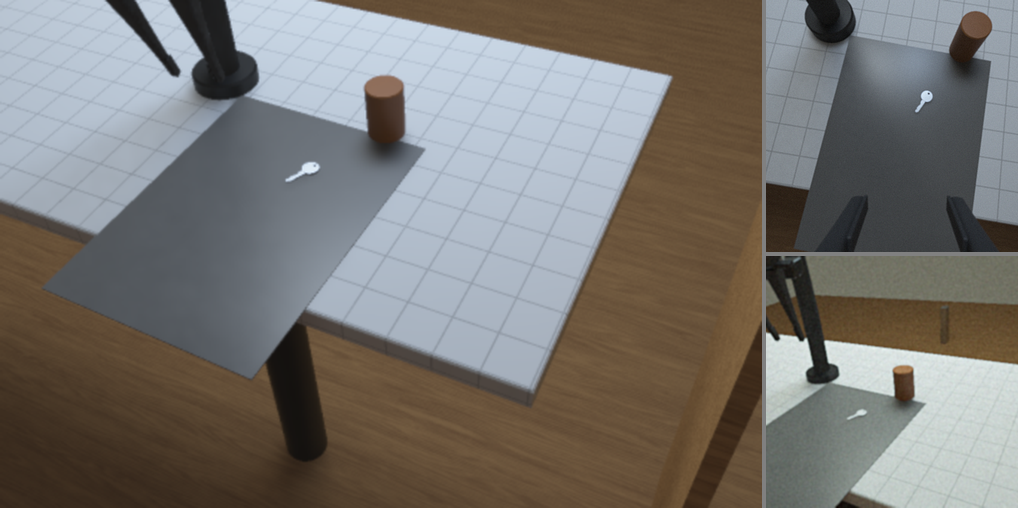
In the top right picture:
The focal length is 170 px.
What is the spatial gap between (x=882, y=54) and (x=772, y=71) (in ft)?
0.681

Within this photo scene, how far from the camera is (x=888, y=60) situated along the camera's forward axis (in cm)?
32.6

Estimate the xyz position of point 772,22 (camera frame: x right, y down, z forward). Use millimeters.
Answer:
(-232, -201, 353)

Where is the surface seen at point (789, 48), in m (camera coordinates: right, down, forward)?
(-0.195, -0.148, 0.343)

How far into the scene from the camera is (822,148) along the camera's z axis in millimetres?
308

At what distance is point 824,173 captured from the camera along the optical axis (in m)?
0.301

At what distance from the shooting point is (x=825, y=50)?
13.30 inches

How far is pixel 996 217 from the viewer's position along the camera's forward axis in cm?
27.4

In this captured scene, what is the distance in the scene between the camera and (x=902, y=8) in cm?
34.2

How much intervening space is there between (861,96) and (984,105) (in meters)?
0.224

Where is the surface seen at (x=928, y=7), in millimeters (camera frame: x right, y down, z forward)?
(74, -238, 340)

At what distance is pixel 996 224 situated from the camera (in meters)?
1.117

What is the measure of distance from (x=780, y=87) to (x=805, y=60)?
0.068 metres

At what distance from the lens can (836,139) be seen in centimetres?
30.9

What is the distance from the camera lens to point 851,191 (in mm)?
294

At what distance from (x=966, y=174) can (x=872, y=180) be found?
16.2 cm

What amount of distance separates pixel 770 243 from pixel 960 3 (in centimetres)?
163.3

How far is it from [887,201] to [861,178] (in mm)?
59
